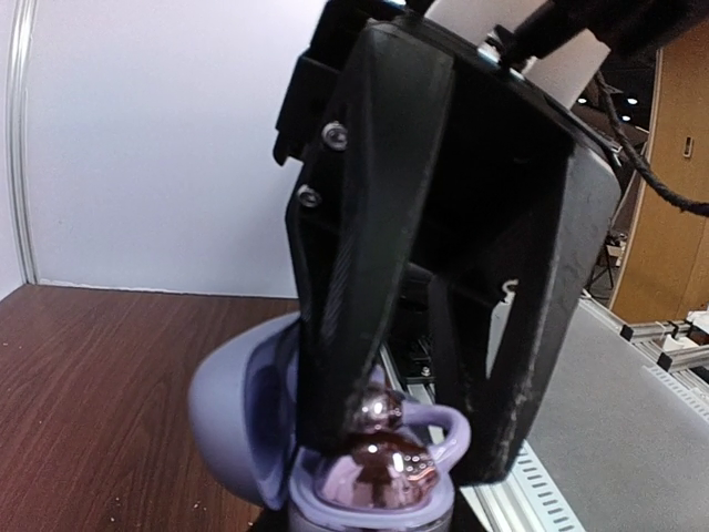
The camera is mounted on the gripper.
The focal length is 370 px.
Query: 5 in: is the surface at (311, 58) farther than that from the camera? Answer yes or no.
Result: No.
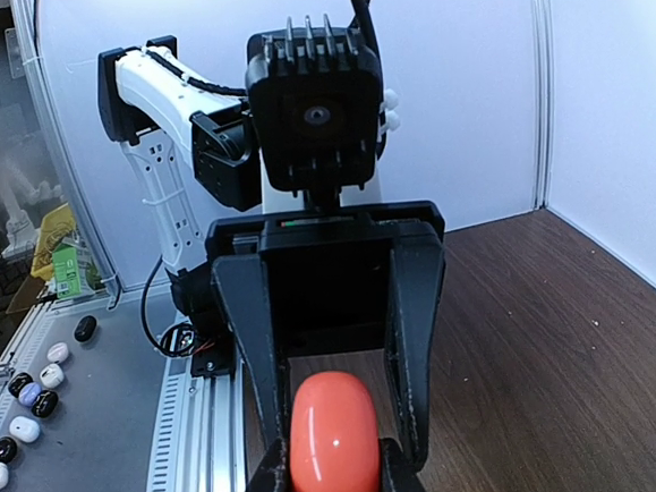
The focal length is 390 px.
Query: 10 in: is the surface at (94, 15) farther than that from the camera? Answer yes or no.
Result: Yes.
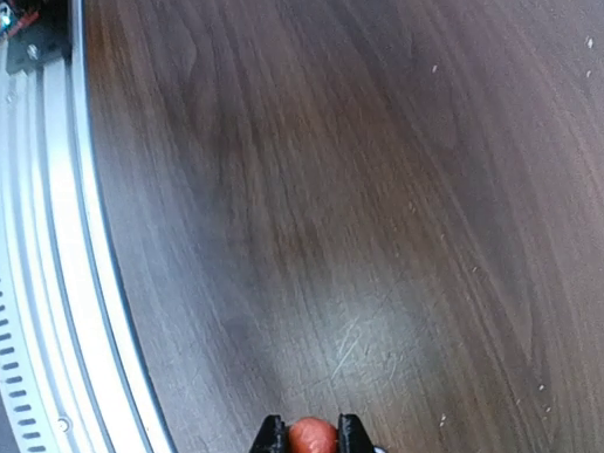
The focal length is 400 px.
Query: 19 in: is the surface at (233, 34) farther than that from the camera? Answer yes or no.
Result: No.
